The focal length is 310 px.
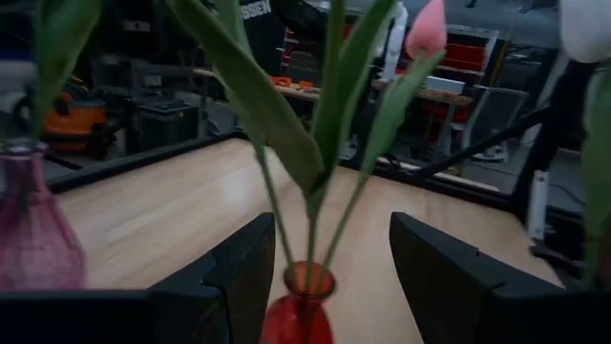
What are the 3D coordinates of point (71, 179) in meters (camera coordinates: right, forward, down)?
(-0.364, 0.472, 0.007)

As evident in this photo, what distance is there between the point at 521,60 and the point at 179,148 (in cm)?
433.6

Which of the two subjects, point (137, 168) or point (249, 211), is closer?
point (249, 211)

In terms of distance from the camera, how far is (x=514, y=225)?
62.2 centimetres

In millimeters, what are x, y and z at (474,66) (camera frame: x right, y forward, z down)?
(1874, 3452, -1219)

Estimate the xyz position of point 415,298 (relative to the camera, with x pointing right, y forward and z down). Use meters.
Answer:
(0.031, 0.087, 0.035)

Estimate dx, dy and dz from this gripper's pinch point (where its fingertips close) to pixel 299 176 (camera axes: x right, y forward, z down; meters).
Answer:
(-0.013, 0.012, -0.018)

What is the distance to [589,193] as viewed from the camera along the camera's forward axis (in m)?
0.17

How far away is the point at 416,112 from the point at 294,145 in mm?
3260

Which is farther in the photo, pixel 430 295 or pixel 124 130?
pixel 124 130

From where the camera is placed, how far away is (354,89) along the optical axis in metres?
0.11

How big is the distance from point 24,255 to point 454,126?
10.077ft

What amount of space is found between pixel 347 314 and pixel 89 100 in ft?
9.98

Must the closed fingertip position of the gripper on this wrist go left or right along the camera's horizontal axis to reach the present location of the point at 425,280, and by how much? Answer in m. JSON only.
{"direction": "right", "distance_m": 0.021}

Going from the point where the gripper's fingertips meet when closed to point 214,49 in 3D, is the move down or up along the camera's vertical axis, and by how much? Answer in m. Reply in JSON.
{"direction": "up", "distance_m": 0.050}

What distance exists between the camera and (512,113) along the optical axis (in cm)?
266.7

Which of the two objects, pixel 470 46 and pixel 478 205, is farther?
pixel 470 46

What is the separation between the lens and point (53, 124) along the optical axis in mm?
2416

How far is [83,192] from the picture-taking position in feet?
1.54

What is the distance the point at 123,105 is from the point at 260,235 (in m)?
2.94

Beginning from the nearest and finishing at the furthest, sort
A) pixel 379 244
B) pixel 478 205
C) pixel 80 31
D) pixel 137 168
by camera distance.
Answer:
pixel 80 31 → pixel 379 244 → pixel 137 168 → pixel 478 205

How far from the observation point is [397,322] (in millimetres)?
331

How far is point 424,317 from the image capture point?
0.270 feet

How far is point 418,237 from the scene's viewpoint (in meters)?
0.08

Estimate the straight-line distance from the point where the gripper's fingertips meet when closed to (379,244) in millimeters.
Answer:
388

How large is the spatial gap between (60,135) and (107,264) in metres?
2.78

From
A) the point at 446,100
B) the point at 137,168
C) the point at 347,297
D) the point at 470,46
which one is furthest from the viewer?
the point at 470,46
